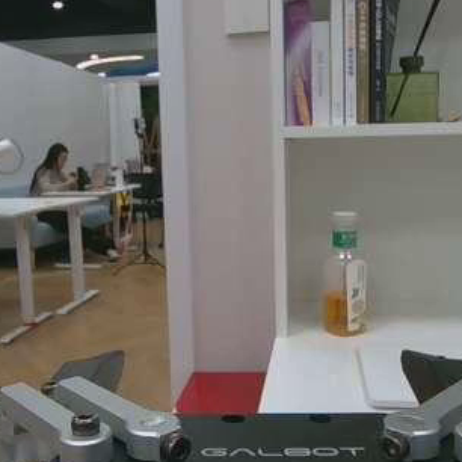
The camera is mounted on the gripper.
**Question:** At what distance from the camera does the bottle at (343, 296) appear? Give it in metres.
**Answer:** 0.973 m

**Question:** How broad is the bottle at (343, 296)? Give it in metres.
**Answer:** 0.069 m

**Question:** Sanity check: how long is the bottle at (343, 296) really? Give it in metres.
**Answer:** 0.204 m

